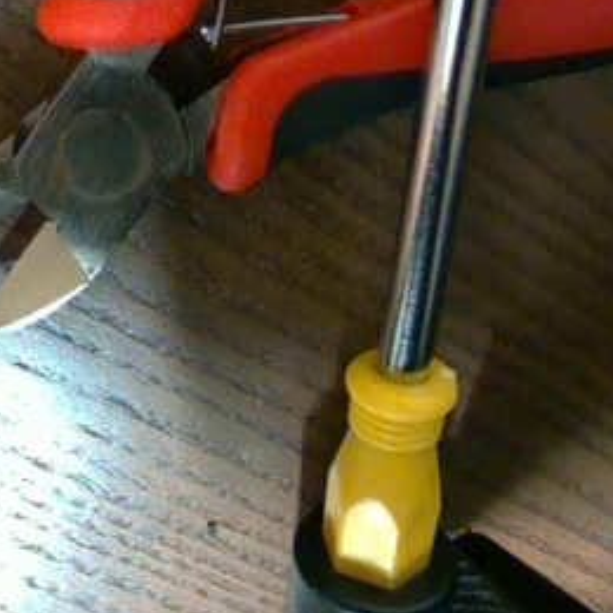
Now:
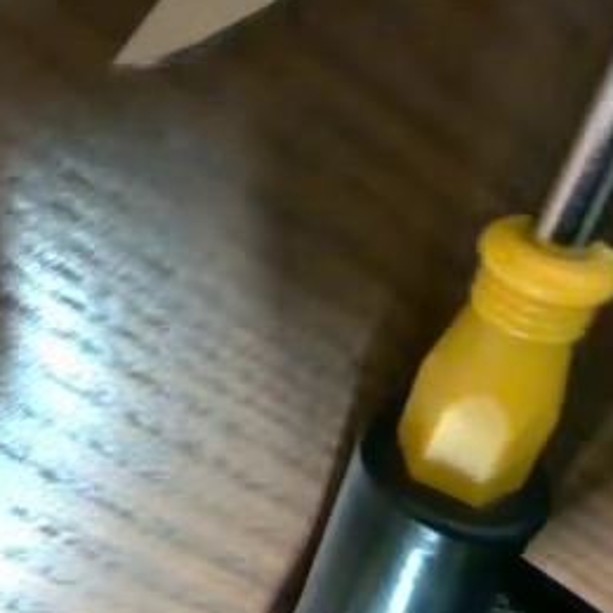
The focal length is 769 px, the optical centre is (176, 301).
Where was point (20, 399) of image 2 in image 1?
out of view
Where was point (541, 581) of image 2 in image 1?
on the gripper
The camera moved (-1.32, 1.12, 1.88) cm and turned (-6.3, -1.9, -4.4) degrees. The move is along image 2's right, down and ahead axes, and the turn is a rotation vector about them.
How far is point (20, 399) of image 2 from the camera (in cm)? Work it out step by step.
Same point in image 1: out of view, so can't triangulate
Depth ≈ 8.3 cm
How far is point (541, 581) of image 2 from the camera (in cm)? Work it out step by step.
Same point in image 1: it moves with the camera, so can't triangulate
Depth ≈ 7.8 cm
